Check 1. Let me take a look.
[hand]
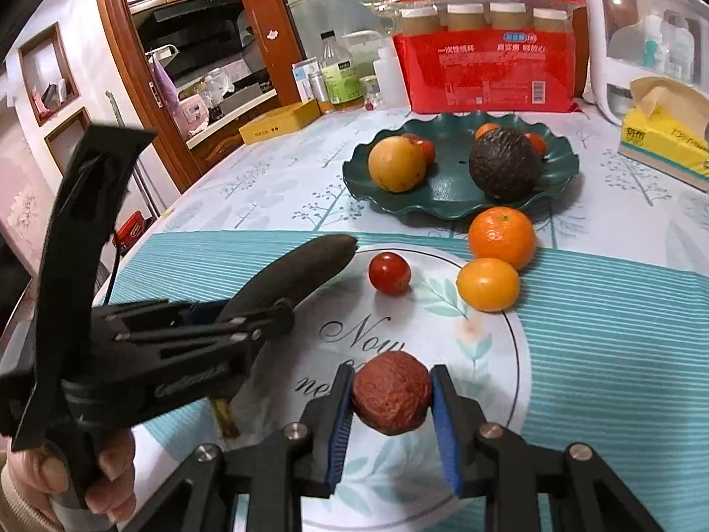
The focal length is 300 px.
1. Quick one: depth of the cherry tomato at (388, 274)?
About 190 mm.
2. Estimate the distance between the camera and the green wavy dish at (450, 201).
About 253 mm.
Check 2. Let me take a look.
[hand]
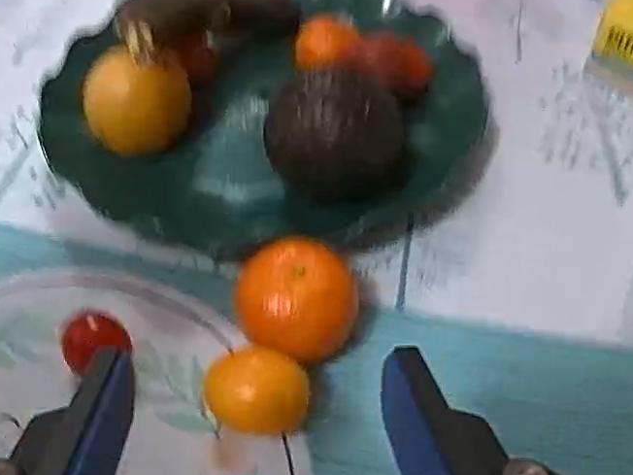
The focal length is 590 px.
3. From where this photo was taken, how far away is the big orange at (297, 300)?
About 205 mm.
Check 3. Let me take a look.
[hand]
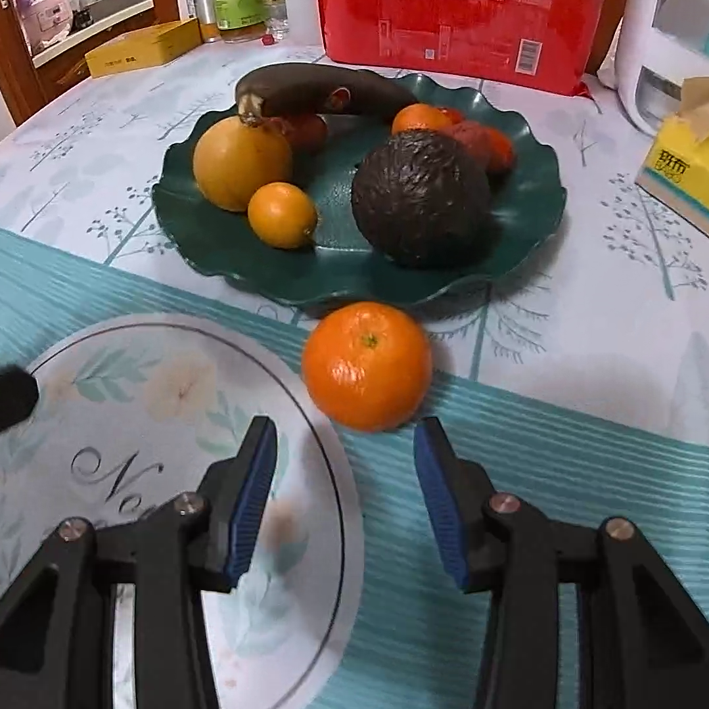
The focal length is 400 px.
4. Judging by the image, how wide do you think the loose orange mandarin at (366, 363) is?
About 44 mm.
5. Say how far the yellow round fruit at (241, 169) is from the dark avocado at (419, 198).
About 94 mm.
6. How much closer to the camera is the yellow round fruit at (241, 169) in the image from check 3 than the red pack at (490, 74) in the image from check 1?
169 mm.
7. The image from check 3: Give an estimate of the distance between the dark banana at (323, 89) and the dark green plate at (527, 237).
About 150 mm.
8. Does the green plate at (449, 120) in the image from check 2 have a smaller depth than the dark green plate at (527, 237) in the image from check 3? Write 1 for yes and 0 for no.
0
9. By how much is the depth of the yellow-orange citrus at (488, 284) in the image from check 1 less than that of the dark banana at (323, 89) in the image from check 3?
57 mm.
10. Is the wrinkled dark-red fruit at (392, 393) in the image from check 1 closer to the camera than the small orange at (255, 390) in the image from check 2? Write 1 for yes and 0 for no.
1
